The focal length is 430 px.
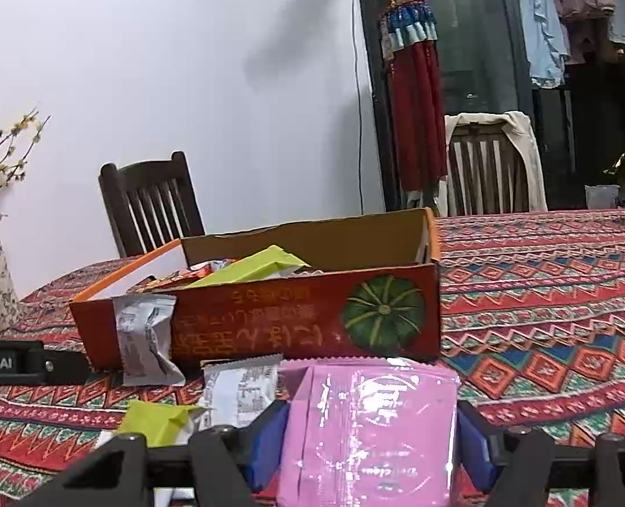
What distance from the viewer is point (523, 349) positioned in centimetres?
27.4

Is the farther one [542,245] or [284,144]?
[284,144]

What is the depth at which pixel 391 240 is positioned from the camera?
0.492 metres

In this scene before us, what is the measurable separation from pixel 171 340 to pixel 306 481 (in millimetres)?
252

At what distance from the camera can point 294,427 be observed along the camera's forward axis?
0.117 m

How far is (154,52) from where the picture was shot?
1.249 metres

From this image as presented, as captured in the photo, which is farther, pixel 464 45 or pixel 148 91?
pixel 464 45

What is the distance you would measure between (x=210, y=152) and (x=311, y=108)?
61.1cm

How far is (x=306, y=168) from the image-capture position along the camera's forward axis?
2053 mm

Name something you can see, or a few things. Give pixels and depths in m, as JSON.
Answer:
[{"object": "green wrapper", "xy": [158, 420], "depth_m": 0.203}, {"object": "pink snack packet", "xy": [377, 440], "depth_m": 0.111}, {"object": "orange cardboard box", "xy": [307, 325], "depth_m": 0.299}]

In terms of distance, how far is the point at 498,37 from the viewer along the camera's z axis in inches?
71.51

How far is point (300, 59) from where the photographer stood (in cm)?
193.2

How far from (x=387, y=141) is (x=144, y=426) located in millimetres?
1743

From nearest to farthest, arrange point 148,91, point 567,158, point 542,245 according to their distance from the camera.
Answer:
point 542,245
point 148,91
point 567,158

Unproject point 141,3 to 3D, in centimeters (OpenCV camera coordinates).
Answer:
(-58.1, -83.2, 115.6)

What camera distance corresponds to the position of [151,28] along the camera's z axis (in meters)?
1.219

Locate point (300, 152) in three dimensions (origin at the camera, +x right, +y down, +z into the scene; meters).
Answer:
(-0.063, -0.487, 2.039)

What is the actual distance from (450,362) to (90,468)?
0.254 m
